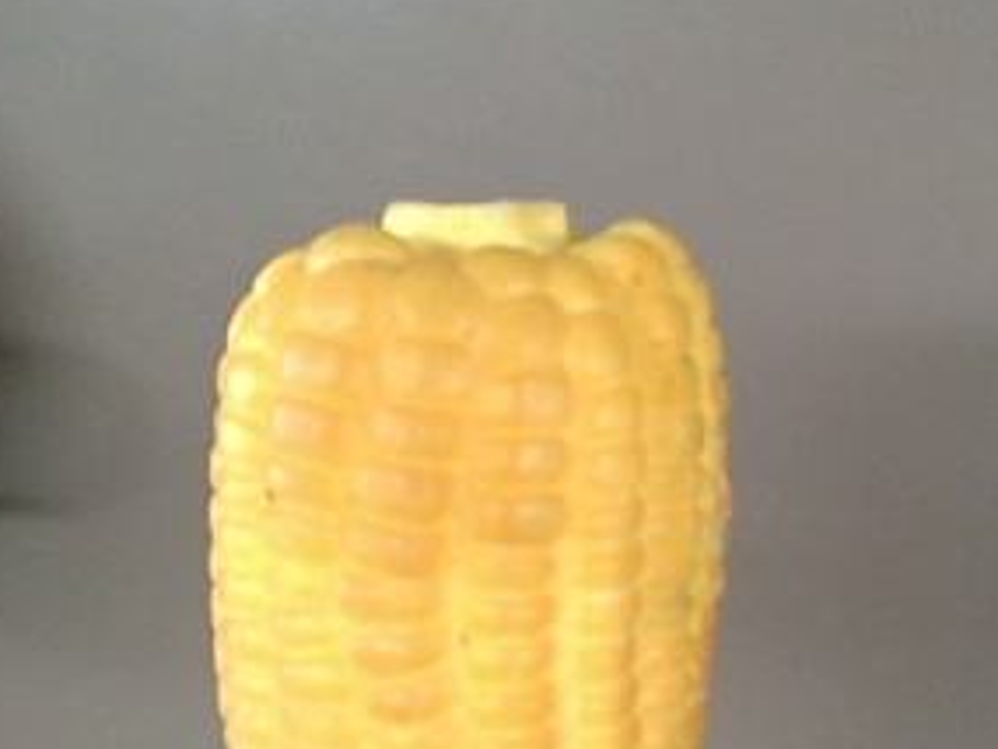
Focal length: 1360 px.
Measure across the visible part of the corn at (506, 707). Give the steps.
Real size ~ 4.5 cm
Opposite edges: (222, 707), (705, 707)
Size in pixels = 705 - 222 = 483 px
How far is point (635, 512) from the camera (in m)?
0.12
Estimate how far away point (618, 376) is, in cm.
11.6
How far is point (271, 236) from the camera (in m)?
0.51
